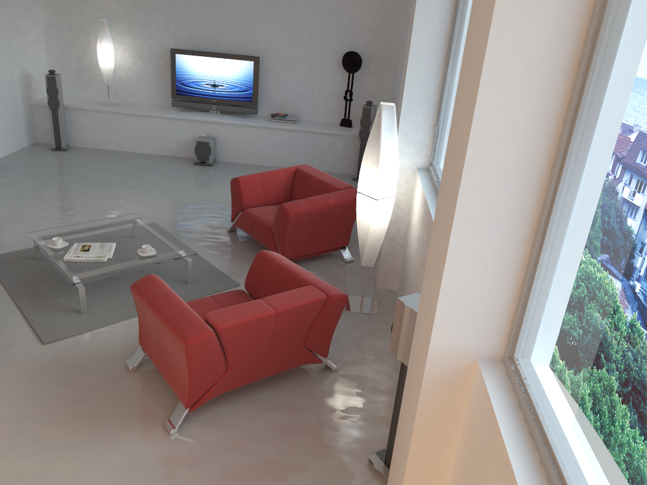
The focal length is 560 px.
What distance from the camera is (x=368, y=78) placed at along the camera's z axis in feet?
28.6

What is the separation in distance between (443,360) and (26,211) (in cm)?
559

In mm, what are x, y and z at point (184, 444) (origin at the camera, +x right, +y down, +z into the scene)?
(-820, 1193, 3312)

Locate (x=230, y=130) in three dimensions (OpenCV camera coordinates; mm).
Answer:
(-1425, -1715, 8567)

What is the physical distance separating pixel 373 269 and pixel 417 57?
214 cm

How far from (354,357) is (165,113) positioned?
581 cm

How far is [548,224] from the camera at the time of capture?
1962mm

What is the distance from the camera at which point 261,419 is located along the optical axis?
11.7 ft

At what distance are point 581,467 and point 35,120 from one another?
30.1 feet

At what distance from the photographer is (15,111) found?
26.9 ft

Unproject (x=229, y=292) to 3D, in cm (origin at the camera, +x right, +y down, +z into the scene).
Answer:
(-71, 38, 421)

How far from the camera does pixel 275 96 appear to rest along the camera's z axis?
8911mm

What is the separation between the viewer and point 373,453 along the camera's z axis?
332cm

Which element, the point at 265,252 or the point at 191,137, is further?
the point at 191,137

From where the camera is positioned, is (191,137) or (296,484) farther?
(191,137)

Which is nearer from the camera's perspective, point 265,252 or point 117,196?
point 265,252

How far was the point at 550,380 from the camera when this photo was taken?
1.84 meters

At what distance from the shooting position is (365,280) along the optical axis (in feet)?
16.1

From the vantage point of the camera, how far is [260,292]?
4126 millimetres

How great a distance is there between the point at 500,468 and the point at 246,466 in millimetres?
1770

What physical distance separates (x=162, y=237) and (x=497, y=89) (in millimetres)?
4016

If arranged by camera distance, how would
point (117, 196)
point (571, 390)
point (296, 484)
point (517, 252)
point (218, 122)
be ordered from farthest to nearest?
point (218, 122) → point (117, 196) → point (296, 484) → point (517, 252) → point (571, 390)

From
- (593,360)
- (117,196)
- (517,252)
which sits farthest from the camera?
(117,196)
